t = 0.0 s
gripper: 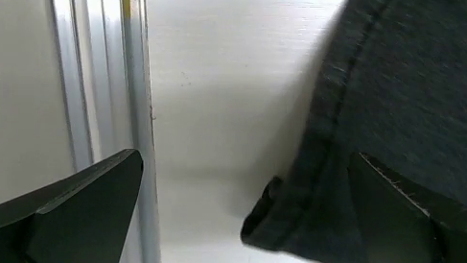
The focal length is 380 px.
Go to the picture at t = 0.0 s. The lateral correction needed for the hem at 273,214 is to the right.
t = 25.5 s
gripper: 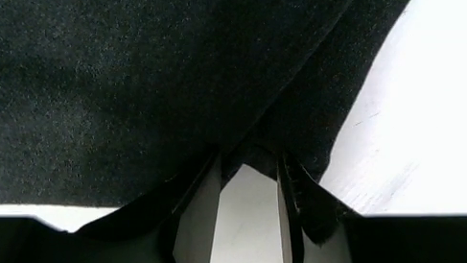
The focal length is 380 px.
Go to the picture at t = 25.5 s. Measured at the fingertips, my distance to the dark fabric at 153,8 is 7 cm.
